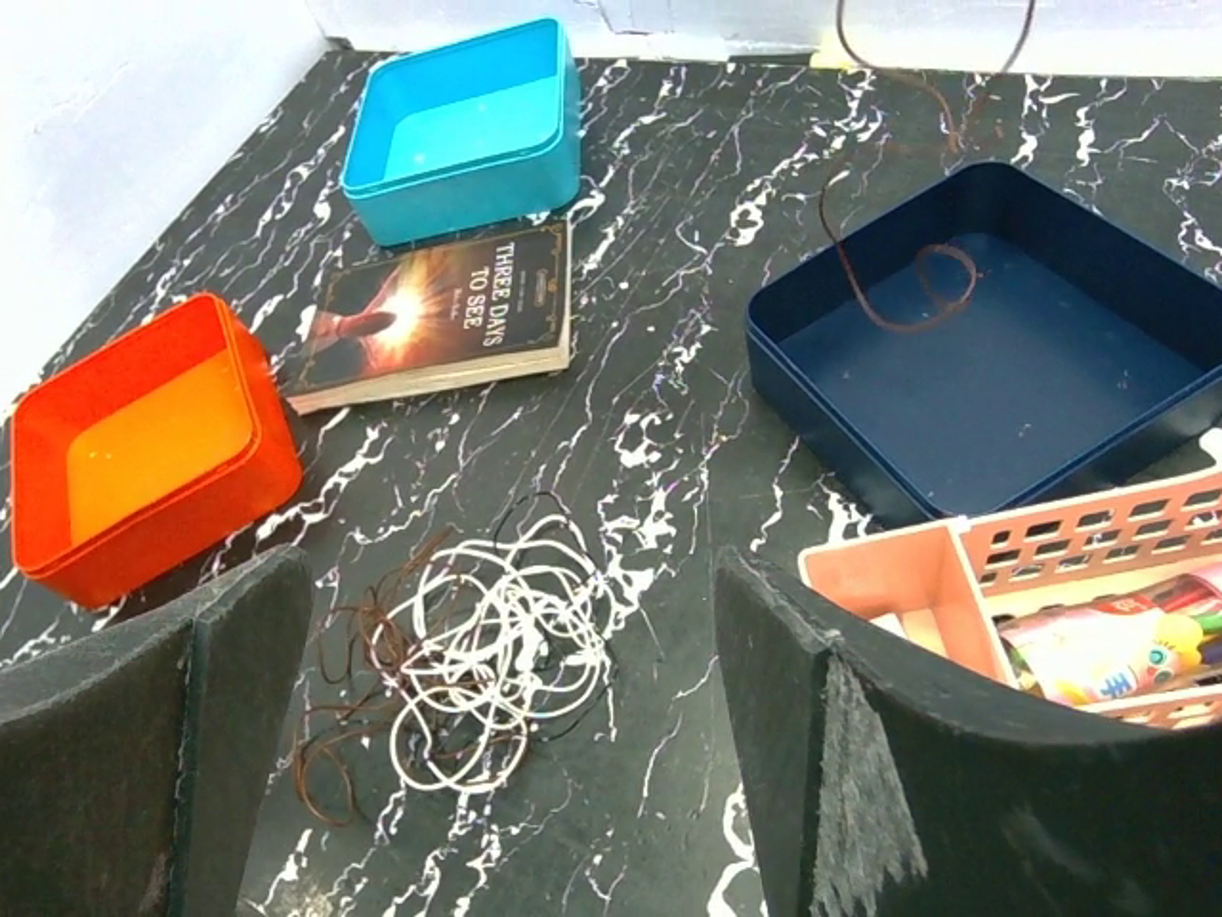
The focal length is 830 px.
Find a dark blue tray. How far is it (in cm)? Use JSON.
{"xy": [995, 411], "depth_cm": 45.3}
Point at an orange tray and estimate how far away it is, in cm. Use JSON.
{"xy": [151, 447], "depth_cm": 64.4}
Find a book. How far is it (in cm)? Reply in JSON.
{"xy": [438, 319], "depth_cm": 61.2}
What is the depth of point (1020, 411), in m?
0.448
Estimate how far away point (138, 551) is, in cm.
54.8
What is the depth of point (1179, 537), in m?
0.365
